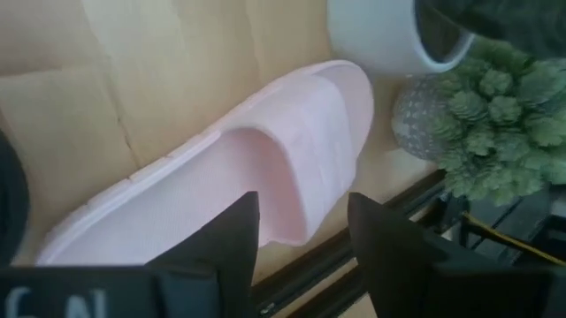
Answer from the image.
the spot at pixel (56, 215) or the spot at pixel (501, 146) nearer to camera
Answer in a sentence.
Of the spot at pixel (501, 146) and the spot at pixel (56, 215), the one nearer the lens is the spot at pixel (56, 215).
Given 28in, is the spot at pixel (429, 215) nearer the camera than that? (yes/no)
Yes
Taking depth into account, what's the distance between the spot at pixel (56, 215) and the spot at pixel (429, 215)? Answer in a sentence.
distance from the spot at pixel (56, 215) to the spot at pixel (429, 215) is roughly 14.7in
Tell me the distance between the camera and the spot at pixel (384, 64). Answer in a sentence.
Seen from the camera, the spot at pixel (384, 64) lies at a depth of 8.8in.
